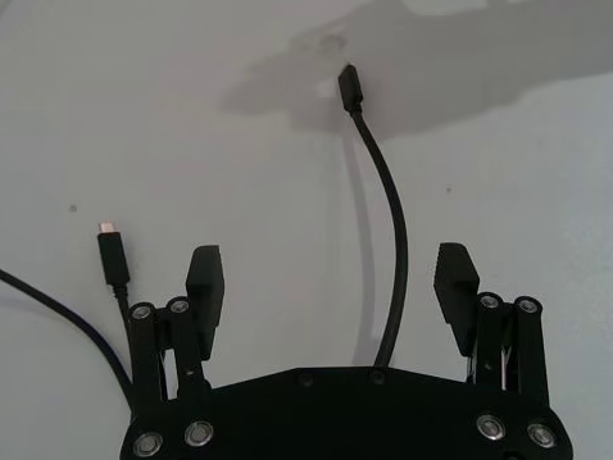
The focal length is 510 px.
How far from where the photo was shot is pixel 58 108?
0.400m

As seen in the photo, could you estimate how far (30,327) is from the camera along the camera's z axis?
1.049 ft

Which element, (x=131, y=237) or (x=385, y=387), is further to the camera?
(x=131, y=237)

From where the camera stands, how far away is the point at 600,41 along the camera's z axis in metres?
0.281

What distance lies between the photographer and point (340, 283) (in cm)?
28.2

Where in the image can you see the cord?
(402, 276)

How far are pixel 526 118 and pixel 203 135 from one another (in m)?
0.212

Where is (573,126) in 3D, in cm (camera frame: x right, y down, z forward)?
(14.5, -5.6, 26.7)

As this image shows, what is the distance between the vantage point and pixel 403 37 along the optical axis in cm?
32.9

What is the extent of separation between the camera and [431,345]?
0.845 ft

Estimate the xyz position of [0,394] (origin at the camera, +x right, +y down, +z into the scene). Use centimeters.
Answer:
(-17.6, 9.4, 29.9)

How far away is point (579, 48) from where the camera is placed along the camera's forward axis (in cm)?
28.3

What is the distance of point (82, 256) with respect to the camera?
33.5 cm

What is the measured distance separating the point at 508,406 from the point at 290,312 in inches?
7.07

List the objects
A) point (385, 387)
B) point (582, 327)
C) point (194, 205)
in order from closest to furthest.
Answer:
point (385, 387) < point (582, 327) < point (194, 205)

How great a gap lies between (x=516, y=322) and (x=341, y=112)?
0.701 feet

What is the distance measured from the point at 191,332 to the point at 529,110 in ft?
0.749

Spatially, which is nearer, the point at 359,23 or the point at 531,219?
the point at 531,219
